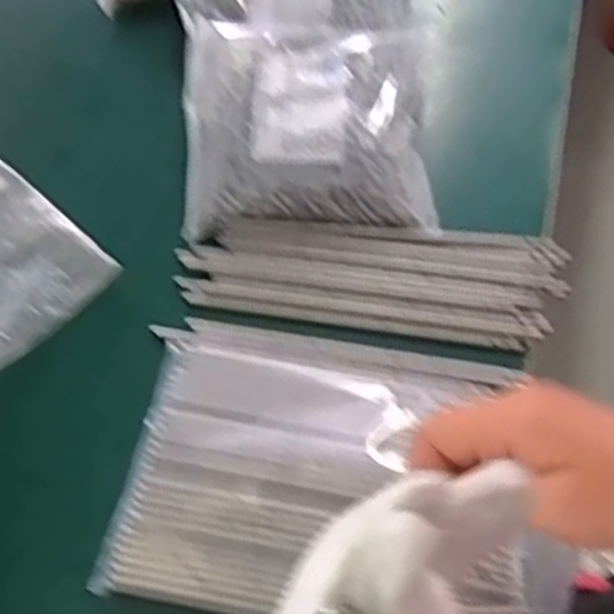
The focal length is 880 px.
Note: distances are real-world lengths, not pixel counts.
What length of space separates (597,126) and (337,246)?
100.6cm

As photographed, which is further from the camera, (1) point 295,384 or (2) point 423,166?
(2) point 423,166

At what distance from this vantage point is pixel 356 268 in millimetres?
659

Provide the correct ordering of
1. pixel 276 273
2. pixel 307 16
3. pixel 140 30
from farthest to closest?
1. pixel 140 30
2. pixel 307 16
3. pixel 276 273

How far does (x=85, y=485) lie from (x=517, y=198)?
1.424 ft

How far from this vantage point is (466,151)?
0.729 meters

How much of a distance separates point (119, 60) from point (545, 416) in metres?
0.591

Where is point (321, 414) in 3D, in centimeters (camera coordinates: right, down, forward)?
(1.0, 7.5, 60.0)

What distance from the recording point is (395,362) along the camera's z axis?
624mm

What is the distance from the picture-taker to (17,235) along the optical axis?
696 mm

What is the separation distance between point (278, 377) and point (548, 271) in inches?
8.46

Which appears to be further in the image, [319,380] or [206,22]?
[206,22]

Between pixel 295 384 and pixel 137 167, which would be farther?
pixel 137 167

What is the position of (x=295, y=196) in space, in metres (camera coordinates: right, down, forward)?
(-0.008, -0.082, 0.673)

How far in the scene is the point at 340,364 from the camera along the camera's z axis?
0.624 meters

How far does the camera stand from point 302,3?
0.740m

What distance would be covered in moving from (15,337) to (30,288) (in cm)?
4.6

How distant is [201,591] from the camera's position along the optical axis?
542mm

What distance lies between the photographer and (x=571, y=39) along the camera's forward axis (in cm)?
77.5

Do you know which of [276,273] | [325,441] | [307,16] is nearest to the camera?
[325,441]

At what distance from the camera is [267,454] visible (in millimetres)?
583

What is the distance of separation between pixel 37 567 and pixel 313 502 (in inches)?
11.77

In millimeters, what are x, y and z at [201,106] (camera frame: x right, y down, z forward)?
(-84, -157, 716)
